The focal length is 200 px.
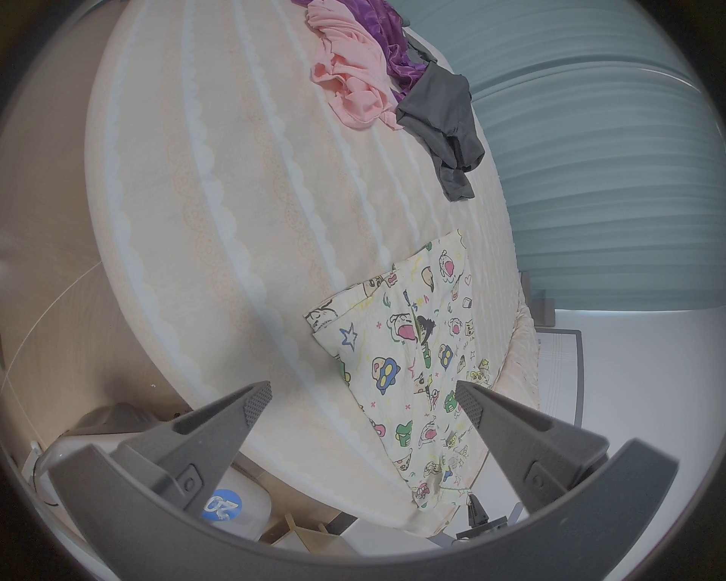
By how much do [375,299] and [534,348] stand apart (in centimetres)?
127.0

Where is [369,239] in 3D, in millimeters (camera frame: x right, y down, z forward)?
(9, -59, 225)

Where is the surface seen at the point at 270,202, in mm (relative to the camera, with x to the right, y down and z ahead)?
(-78, -76, 152)

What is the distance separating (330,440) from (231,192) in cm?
25.9

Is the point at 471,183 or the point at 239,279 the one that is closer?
the point at 239,279

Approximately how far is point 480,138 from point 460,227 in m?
0.75

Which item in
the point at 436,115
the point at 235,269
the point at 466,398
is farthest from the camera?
the point at 436,115

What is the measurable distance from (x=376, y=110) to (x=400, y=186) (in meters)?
0.11

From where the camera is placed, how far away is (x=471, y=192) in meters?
0.41

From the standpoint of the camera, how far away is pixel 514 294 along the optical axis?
889mm

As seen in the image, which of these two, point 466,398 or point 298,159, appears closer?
point 466,398

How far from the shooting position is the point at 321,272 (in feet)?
0.61

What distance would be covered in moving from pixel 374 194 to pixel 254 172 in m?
0.14

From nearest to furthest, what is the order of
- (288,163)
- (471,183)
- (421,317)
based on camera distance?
(288,163), (421,317), (471,183)

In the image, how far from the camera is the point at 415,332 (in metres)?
0.25

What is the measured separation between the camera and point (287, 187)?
0.16 meters

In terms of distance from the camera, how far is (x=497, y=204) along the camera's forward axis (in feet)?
2.43

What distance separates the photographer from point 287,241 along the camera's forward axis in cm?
16.3

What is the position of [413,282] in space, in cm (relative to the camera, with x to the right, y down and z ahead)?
(7.0, -1.0, 25.6)

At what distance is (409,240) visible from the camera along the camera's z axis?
0.27 m

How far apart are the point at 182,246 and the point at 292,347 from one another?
0.390ft

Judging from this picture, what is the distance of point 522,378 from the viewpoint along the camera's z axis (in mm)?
666
